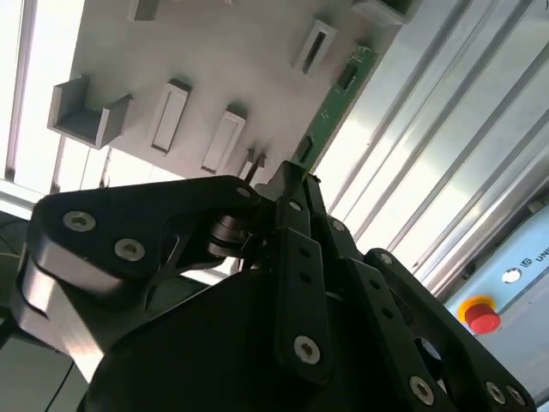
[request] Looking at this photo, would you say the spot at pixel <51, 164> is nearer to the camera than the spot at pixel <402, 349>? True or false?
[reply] False
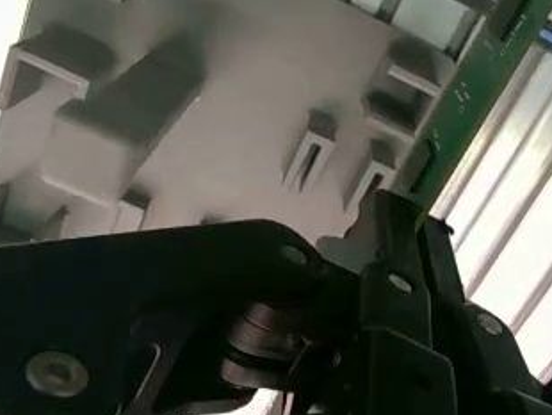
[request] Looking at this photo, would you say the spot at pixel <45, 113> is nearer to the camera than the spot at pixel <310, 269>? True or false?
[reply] False
